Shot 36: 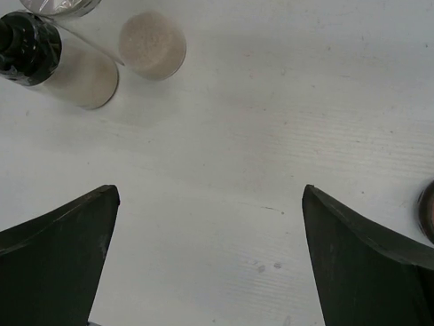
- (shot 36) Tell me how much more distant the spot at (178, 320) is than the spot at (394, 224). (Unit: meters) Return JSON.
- {"estimate_m": 0.047}
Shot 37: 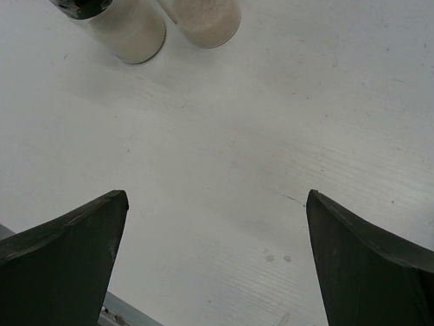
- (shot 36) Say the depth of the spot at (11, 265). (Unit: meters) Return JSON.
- {"estimate_m": 0.077}
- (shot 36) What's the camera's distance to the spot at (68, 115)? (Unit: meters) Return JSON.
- {"estimate_m": 0.394}
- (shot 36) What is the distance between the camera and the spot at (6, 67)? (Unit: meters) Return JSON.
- {"estimate_m": 0.280}
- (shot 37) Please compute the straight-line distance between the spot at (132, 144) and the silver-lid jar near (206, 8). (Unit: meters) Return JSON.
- {"estimate_m": 0.152}
